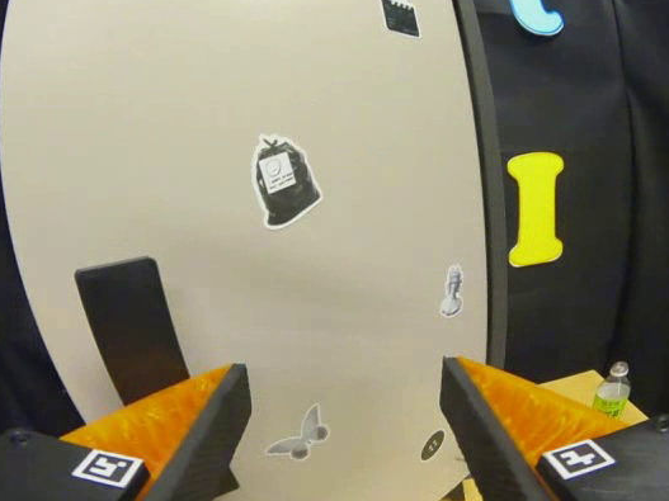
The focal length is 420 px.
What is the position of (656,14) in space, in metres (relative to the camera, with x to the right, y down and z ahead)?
(0.853, -0.658, 0.661)

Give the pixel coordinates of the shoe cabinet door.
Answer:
[230, 202]

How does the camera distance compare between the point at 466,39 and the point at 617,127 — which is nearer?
the point at 466,39

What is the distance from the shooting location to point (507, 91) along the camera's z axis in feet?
2.88

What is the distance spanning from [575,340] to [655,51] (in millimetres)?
965

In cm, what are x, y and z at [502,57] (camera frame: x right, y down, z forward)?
(41.5, -52.8, 85.4)

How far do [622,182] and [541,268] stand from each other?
0.37m

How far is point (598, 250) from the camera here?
0.99 metres

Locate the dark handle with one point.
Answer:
(132, 329)

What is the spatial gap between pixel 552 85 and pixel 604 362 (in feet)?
3.23

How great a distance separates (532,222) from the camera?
3.170 feet

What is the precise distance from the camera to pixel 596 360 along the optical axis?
1096 mm

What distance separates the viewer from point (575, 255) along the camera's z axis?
1.00 m

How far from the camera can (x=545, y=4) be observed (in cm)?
81.1

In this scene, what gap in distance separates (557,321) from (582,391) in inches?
13.06

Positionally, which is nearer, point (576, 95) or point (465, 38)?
point (465, 38)

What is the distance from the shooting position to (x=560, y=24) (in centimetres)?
82.3

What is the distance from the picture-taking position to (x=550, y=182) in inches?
37.01
